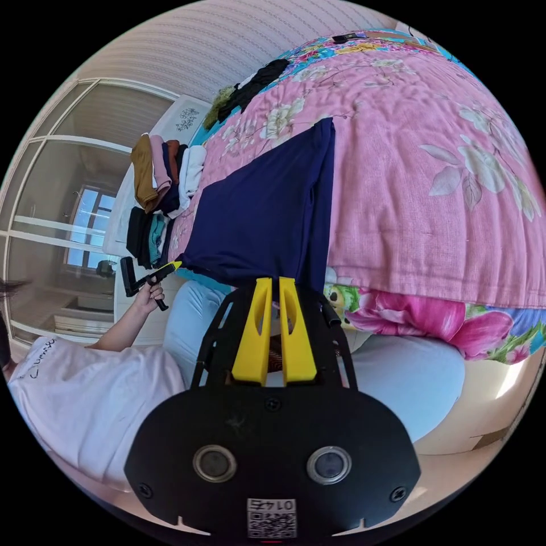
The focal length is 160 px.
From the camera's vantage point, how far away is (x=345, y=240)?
173mm

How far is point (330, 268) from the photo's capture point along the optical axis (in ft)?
0.64

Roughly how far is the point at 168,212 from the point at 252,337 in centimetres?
89.3

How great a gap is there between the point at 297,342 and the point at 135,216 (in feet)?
3.52

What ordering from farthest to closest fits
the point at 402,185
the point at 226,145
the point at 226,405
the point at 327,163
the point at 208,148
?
the point at 208,148, the point at 226,145, the point at 327,163, the point at 402,185, the point at 226,405

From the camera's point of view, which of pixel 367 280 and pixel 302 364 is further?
pixel 367 280

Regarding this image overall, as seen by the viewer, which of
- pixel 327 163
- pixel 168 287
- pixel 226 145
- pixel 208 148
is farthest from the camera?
pixel 168 287

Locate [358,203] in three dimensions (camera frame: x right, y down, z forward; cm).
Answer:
(10.1, -8.7, 15.8)

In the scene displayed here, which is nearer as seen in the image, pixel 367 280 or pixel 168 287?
pixel 367 280

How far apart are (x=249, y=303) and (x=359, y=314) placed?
16.1 centimetres

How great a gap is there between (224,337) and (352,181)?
0.705 feet

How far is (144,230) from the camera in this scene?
0.70 metres

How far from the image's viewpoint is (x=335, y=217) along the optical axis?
0.600 ft

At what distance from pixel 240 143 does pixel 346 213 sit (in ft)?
1.62

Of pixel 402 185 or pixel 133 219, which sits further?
pixel 133 219

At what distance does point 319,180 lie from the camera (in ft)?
0.61

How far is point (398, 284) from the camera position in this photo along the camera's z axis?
5.21 inches

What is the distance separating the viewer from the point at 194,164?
59.9 cm

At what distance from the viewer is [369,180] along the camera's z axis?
0.15 metres

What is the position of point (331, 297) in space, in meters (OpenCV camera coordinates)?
(0.081, 0.025, 0.204)

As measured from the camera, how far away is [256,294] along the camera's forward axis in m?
0.10

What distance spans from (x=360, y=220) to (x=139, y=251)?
103.3cm

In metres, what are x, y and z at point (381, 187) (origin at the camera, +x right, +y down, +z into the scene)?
(0.124, -0.102, 0.137)
